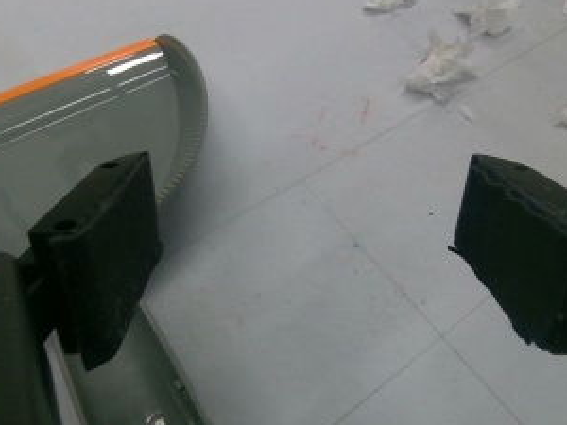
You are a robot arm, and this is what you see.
> Camera-to-pixel x=129, y=240 range in mm? Leave out the unit.
88
> What is the depth value of pixel x=558, y=204 in mm? Leave out the unit.
78
> How far away does the dustpan at x=25, y=152 sit from the point where this was shot in mm? Leave out the unit.
210
> Guess how far pixel x=516, y=280 is from the lens. (Unit: mm) Leave out the unit.
84
> Distance of pixel x=271, y=278 from the lens in mm? Leave out the unit.
173
